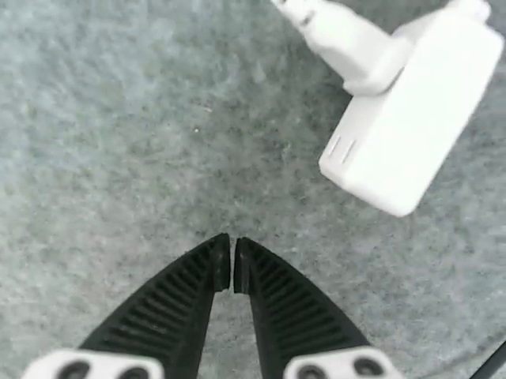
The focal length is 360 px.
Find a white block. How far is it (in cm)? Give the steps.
Pixel: (411, 133)
Edges: (357, 196), (468, 15)
Apparent span = √((468 − 357)² + (196 − 15)²) = 212 px
True span ≈ 4.7 cm
Distance from the camera = focal length × true span ÷ apparent span = 360 × 4.7 ÷ 212 = 8.0 cm
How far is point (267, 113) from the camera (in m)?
0.112
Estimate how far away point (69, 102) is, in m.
0.112
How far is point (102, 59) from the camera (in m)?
0.108
